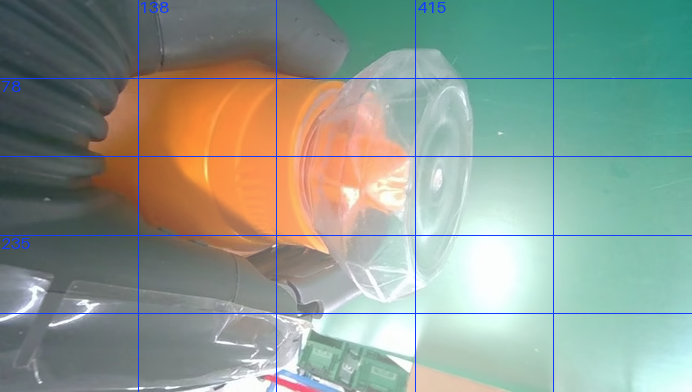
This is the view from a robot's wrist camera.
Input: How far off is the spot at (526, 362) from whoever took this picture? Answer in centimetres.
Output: Along the camera's viewing axis, the spot at (526, 362) is 45 centimetres out.
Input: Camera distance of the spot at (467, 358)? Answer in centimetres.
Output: The spot at (467, 358) sits 52 centimetres from the camera.
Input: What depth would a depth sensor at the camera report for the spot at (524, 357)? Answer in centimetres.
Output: The depth of the spot at (524, 357) is 44 centimetres.
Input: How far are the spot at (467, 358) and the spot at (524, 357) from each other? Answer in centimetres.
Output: The distance of the spot at (467, 358) from the spot at (524, 357) is about 10 centimetres.
